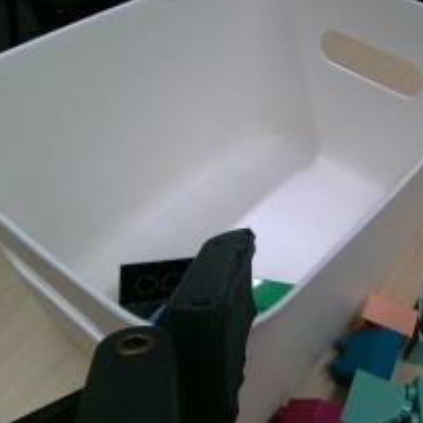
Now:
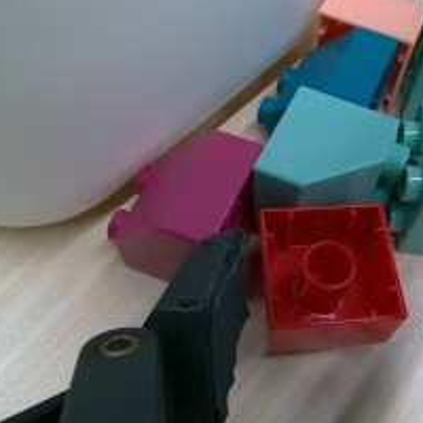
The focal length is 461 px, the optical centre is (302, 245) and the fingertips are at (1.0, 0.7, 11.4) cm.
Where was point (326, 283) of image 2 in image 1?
out of view
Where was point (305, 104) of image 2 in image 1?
[362, 382]
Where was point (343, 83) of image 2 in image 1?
[378, 366]
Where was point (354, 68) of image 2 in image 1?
[382, 354]
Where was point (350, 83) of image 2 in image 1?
[381, 365]
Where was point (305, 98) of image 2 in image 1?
[361, 378]
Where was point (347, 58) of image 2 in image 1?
[378, 347]
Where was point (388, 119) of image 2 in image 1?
[401, 388]
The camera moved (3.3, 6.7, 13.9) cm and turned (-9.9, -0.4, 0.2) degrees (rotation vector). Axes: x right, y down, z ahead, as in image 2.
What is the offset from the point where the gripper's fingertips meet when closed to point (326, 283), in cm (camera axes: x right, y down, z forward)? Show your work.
In image 1: out of view, so can't triangulate
Depth ≈ 10.4 cm
Right of the camera = (x - centre x) * depth / focal length = (326 - 302) * 10.4 / 461 = 0.5 cm
Down from the camera = (y - centre y) * depth / focal length = (283 - 245) * 10.4 / 461 = 0.9 cm
Offset = (right, down, depth) - fingertips = (0.5, 0.9, 10.4) - (1.0, 0.7, 11.4) = (-0.5, 0.2, -1.0) cm
Between the fingers? yes
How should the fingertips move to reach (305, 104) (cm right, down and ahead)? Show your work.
In image 1: (362, 382)
Lens distortion: small
With the camera's turn undone = (362, 382) rotated by (9.9, 0.4, -0.2) degrees = (363, 299)
Disparity in y = 299 - 104 = 195 px
Pixels from centre = 299 - 245 = 54 px
Depth = (focal length * move down - pixels from centre * move ahead) / disparity = (461 * 6.7 - 54 * 13.9) / 195 = (3088.7 - 750.6) / 195 = 2338.1 / 195 = 12.0 cm
Right of the camera = (x - centre x) * depth / focal length = (305 - 302) * 12.0 / 461 = 0.1 cm
Down from the camera = (y - centre y) * depth / focal length = (104 - 245) * 12.0 / 461 = -3.7 cm
Offset = (right, down, depth) - fingertips = (0.1, -3.7, 12.0) - (1.0, 0.7, 11.4) = (-0.9, -4.4, 0.6) cm
Between the fingers? no
